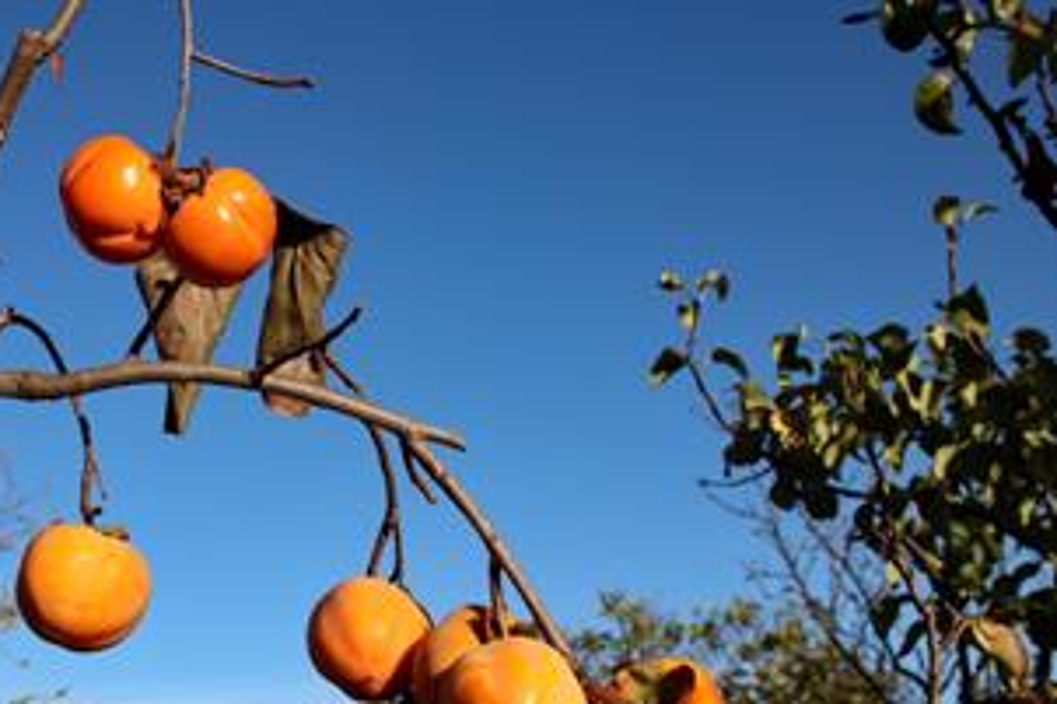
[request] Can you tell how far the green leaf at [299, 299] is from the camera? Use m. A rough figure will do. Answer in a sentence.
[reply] The range from the camera to the green leaf at [299, 299] is 1.21 metres.
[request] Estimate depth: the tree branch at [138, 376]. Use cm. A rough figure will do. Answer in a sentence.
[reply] In this image, the depth of the tree branch at [138, 376] is roughly 106 centimetres.
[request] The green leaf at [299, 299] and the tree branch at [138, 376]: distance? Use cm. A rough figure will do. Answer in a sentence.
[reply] From the green leaf at [299, 299] to the tree branch at [138, 376] it is 18 centimetres.
